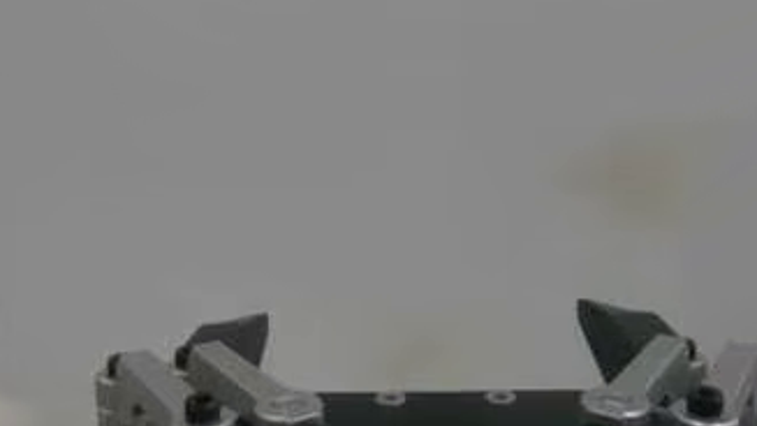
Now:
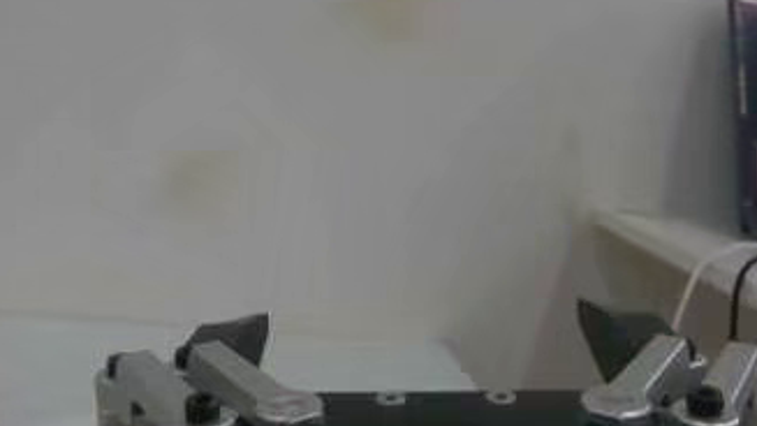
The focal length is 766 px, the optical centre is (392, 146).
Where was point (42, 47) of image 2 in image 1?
[272, 235]
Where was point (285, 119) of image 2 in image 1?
[523, 312]
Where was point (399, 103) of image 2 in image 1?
[655, 294]
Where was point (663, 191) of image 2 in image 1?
out of view
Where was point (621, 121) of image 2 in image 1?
out of view
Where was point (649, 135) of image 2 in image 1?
out of view
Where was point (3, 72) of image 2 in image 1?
[234, 261]
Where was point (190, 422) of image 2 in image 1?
on the gripper
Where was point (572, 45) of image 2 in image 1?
out of view
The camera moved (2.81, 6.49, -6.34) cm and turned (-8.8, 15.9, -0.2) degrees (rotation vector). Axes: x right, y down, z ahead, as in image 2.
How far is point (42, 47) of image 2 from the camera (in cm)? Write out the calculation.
Same point in image 1: (272, 235)
Lens distortion: small
Without the rotation = (272, 235) rotated by (8.8, -15.9, 0.2) degrees = (39, 118)
Shift in y = 118 - 47 = 71 px
Pixels from centre = 118 - 146 = -28 px
Depth = (focal length * move down - pixels from centre * move ahead) / shift = (766 * 6.49 - (-28) * (-6.34)) / 71 = (4971.34 - 177.52) / 71 = 4793.82 / 71 = 67.5 cm
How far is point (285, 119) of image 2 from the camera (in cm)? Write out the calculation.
Same point in image 1: (523, 312)
Lens distortion: small
Without the rotation = (523, 312) rotated by (8.8, -15.9, 0.2) degrees = (308, 190)
Shift in y = 190 - 119 = 71 px
Pixels from centre = 190 - 146 = 44 px
Depth = (focal length * move down - pixels from centre * move ahead) / shift = (766 * 6.49 - 44 * (-6.34)) / 71 = (4971.34 - (-278.96)) / 71 = 5250.3 / 71 = 73.9 cm
